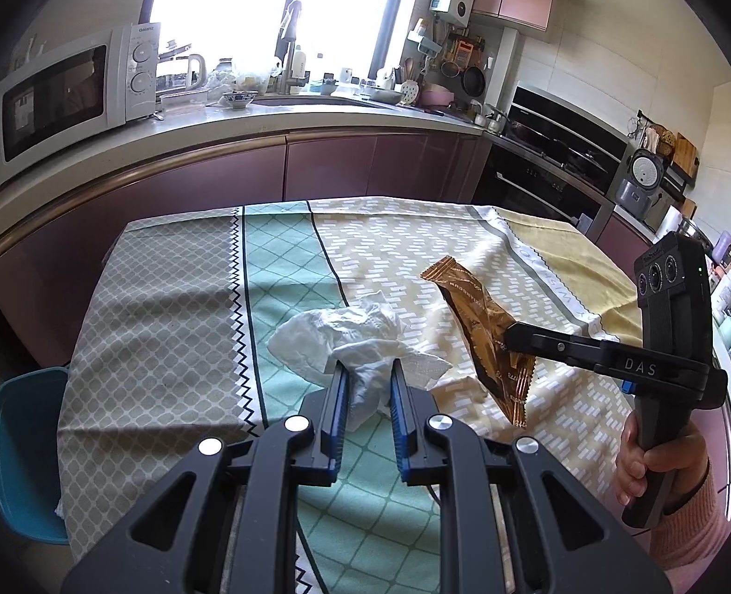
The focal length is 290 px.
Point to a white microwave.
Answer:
[66,103]

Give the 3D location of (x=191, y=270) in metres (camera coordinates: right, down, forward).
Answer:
(-0.166, -0.025, 0.236)

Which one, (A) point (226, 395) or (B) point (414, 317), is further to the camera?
(B) point (414, 317)

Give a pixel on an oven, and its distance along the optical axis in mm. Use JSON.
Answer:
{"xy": [545, 177], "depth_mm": 1327}

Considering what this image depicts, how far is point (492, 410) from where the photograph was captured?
0.192m

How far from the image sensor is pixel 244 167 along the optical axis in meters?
0.518

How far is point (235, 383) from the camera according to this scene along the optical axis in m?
0.170

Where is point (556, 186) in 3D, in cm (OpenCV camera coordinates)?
(111.5, -64.4, 130.3)

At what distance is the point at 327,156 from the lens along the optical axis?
2.257 ft

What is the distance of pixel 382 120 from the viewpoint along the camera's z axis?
75.1cm

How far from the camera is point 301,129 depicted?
57.1 cm

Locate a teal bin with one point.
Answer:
(26, 457)

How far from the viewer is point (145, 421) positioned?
0.127 m

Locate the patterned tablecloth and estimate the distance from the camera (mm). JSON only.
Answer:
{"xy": [187, 294], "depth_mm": 209}

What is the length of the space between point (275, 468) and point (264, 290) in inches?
7.51

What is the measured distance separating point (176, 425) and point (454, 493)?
0.529ft

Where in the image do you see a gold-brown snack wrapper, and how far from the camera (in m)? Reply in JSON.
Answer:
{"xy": [480, 317], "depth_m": 0.179}

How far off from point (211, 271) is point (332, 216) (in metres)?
0.168

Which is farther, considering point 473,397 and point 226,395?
point 473,397

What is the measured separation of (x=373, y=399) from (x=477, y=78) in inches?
92.13

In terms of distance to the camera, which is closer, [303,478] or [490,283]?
[303,478]

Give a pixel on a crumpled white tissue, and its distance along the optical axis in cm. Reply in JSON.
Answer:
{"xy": [345, 336], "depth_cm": 12.1}

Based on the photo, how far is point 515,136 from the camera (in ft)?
4.609
